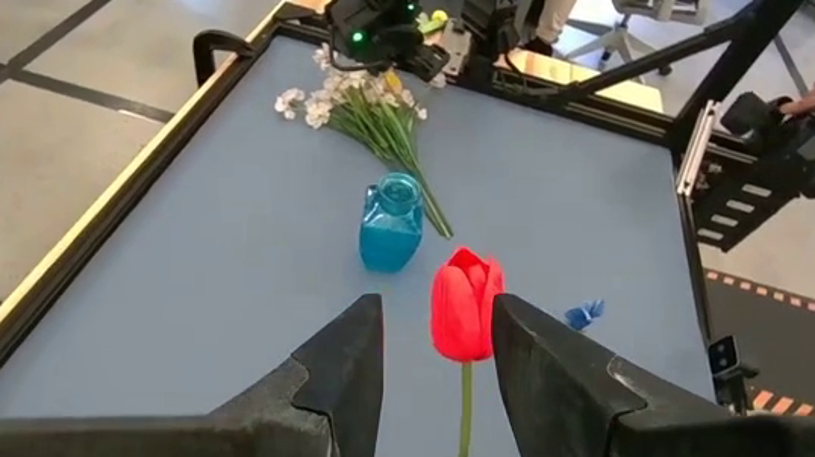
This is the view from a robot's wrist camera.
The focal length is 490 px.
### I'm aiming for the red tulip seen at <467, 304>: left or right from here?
right

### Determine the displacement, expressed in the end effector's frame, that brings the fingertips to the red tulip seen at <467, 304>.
Right: 2.0cm, down: 3.9cm and forward: 8.0cm.

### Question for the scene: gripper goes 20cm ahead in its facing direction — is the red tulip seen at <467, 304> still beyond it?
No.

